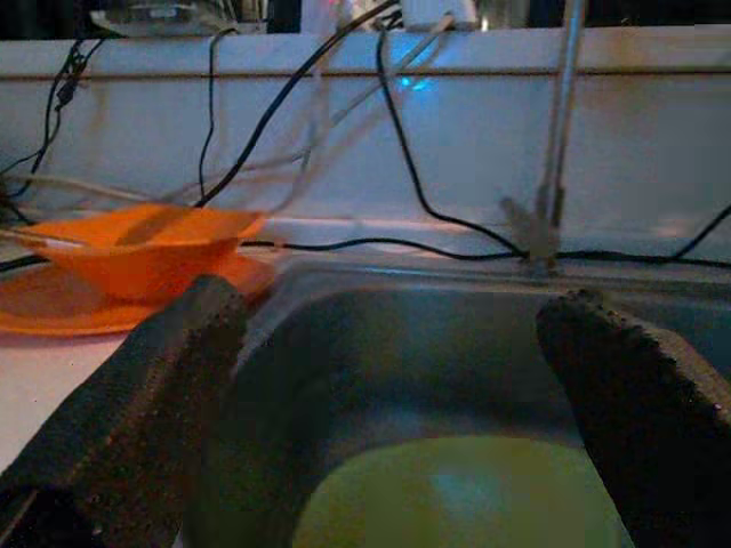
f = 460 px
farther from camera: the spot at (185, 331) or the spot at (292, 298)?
the spot at (292, 298)
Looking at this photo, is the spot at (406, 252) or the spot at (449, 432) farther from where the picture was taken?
the spot at (406, 252)
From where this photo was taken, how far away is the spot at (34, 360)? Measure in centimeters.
~29.0 cm
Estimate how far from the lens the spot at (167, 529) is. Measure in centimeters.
~6.6 cm
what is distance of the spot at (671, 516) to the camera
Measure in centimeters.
~6.6 cm
